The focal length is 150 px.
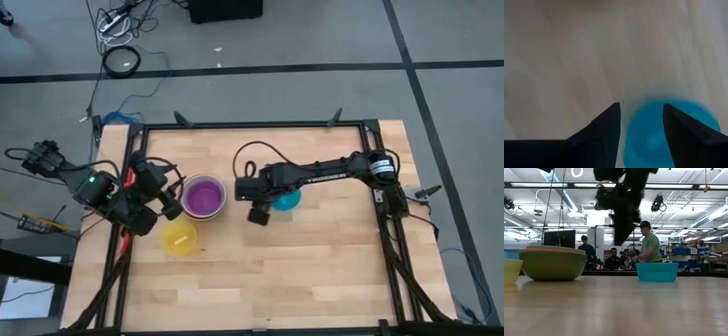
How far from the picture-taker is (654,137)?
0.22 metres

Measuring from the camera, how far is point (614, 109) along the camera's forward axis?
0.09 metres

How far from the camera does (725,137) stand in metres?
0.06

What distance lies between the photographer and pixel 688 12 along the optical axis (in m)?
0.20

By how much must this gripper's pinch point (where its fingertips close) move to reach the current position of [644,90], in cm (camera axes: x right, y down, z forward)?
(2.2, -1.0, 10.0)

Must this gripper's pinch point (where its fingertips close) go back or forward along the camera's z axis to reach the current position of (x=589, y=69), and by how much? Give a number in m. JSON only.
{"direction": "forward", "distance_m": 0.090}

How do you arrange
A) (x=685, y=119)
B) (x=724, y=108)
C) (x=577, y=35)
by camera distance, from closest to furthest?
(x=685, y=119)
(x=577, y=35)
(x=724, y=108)

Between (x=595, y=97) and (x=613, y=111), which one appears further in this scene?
(x=595, y=97)

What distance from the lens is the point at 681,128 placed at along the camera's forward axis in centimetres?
7.1

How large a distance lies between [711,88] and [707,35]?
0.08 metres

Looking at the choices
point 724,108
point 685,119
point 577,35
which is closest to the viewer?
point 685,119

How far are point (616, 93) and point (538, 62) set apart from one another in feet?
0.35

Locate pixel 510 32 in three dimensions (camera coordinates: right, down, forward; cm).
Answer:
(-12.5, -6.1, 18.5)

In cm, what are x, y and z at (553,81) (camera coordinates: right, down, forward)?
(-7.9, -0.3, 19.6)

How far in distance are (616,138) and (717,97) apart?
0.20m

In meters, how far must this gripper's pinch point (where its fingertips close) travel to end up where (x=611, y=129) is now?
0.04

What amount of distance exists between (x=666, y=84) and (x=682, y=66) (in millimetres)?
34

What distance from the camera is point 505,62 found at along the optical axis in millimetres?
189

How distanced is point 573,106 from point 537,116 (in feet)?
0.15

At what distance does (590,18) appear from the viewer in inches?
7.51

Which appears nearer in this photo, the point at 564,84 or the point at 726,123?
the point at 564,84

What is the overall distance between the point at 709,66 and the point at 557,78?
21.2 cm

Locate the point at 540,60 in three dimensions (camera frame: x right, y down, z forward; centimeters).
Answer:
(-9.4, -2.9, 19.2)

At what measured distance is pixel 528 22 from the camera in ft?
0.61

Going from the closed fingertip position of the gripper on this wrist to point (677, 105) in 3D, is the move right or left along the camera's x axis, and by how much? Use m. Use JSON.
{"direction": "right", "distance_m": 0.073}

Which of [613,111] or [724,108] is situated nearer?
[613,111]

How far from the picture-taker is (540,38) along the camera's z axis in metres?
0.19
